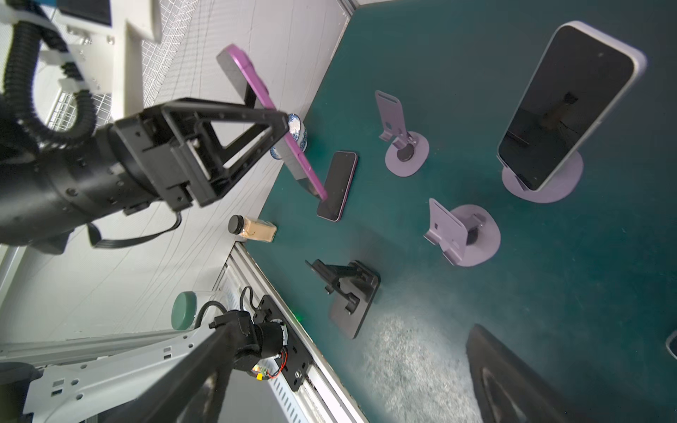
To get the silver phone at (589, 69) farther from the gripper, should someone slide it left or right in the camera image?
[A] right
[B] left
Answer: A
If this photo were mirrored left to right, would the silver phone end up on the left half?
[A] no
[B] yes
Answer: B
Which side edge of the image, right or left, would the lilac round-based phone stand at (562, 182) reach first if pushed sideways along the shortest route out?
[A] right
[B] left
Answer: A
